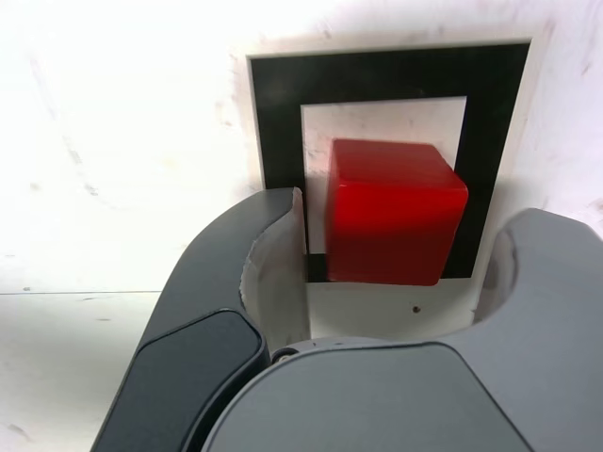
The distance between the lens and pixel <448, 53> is 12.7 cm.
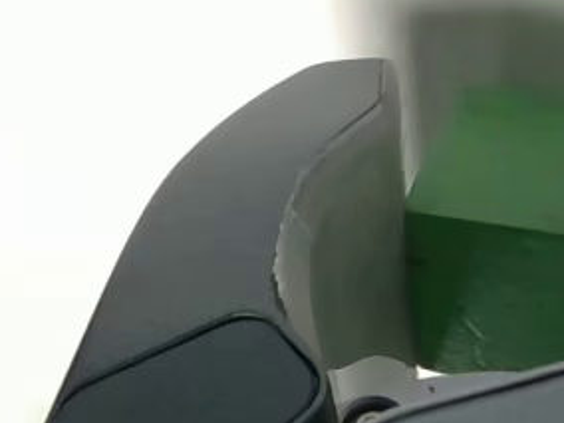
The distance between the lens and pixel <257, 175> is 9.4 cm.
